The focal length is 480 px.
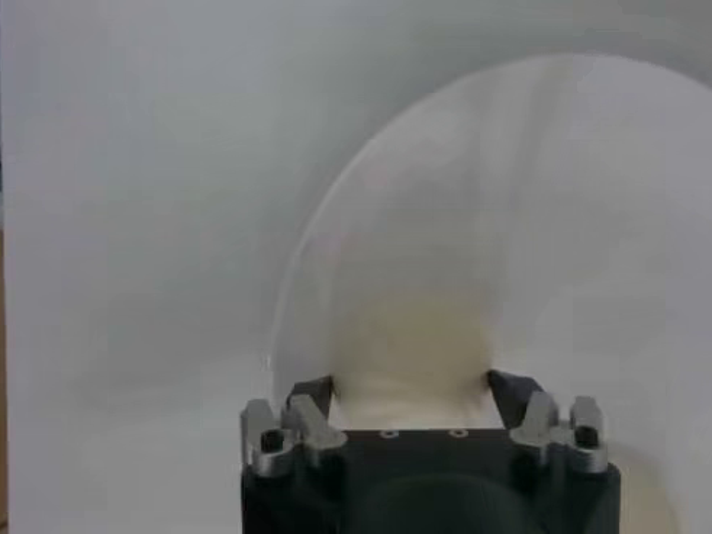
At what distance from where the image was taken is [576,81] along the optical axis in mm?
246

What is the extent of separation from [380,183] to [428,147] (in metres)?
0.03

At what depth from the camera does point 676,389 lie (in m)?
0.26

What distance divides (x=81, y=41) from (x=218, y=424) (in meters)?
0.20

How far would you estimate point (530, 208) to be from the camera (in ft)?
0.82

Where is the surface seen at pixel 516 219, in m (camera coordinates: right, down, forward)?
(0.085, -0.025, 0.249)

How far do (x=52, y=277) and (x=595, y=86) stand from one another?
11.52 inches

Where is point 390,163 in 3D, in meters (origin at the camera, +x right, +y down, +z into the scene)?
(0.018, -0.052, 0.243)

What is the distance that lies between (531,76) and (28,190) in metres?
0.26

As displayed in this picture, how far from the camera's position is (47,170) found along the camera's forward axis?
242 millimetres

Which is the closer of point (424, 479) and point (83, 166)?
point (424, 479)

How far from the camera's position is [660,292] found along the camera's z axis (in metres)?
0.26

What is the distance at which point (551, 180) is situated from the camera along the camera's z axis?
9.79 inches

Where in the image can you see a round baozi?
(409, 348)

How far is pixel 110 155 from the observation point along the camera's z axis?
244 millimetres

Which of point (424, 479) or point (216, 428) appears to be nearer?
point (424, 479)

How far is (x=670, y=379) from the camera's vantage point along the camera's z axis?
10.30 inches
